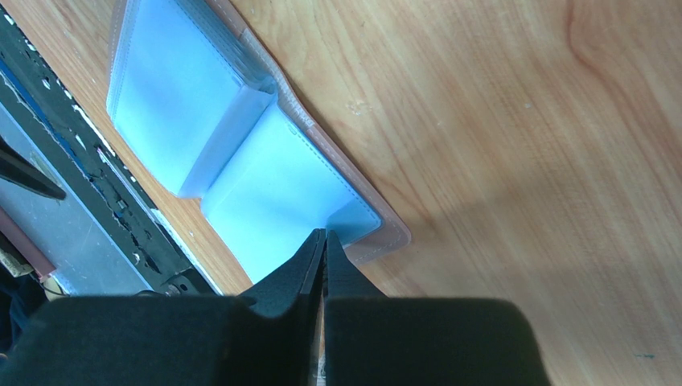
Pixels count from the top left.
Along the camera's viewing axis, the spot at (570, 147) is four inches out.
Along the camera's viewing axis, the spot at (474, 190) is four inches out.
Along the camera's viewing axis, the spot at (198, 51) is five inches out.
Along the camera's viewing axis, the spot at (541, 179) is four inches out.
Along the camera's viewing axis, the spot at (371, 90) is four inches out.
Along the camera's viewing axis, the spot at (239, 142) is six inches out.
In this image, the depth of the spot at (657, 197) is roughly three inches.
